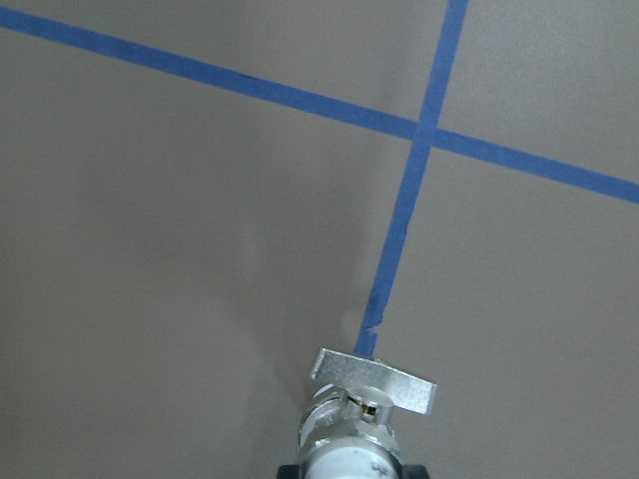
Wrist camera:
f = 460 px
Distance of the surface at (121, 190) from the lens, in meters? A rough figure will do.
0.24
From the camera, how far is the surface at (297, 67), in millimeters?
240
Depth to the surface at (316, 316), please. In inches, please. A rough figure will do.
10
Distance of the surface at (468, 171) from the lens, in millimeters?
243
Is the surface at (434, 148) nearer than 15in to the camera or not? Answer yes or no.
yes
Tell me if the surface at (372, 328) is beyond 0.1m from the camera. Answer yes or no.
yes
